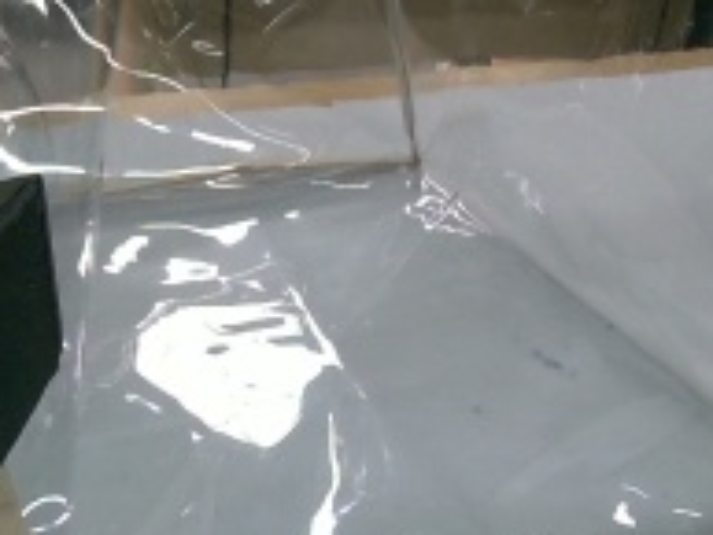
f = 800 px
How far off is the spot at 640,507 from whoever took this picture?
8.5 in
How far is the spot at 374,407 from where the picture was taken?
9.6 in
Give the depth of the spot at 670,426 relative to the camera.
9.6 in
